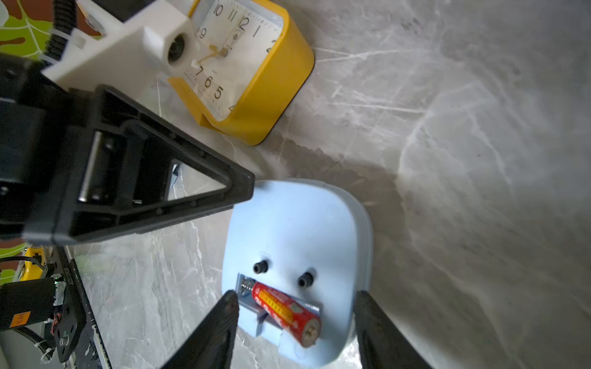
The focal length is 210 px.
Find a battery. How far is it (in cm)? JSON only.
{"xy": [288, 313], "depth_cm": 10.2}
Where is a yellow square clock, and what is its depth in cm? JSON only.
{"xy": [265, 82], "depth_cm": 15.6}
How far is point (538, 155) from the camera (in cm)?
10.3
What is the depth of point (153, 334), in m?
0.23
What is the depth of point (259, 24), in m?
0.18
